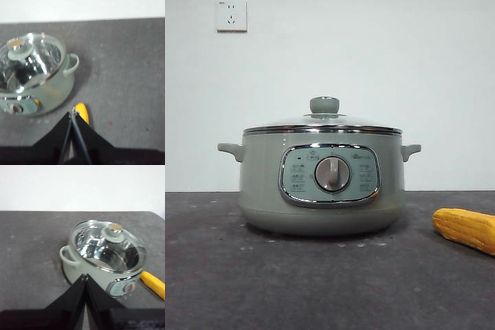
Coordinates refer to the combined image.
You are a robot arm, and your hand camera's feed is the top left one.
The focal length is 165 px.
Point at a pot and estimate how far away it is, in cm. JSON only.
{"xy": [52, 91], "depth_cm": 42.4}
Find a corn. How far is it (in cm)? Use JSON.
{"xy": [82, 112], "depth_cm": 43.5}
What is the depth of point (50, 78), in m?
0.40
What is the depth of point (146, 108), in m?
0.44
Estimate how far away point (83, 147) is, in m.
0.08
